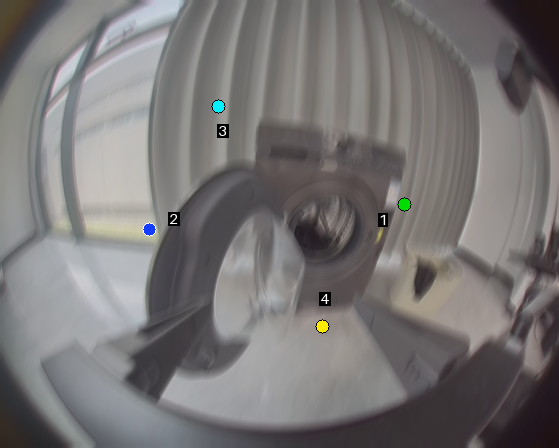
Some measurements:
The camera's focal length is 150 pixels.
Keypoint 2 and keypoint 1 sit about 223.0cm from each other.
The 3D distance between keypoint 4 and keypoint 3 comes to 128.2cm.
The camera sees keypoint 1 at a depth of 103.3cm.
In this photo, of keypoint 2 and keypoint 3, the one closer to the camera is keypoint 3.
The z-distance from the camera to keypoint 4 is 65.0cm.
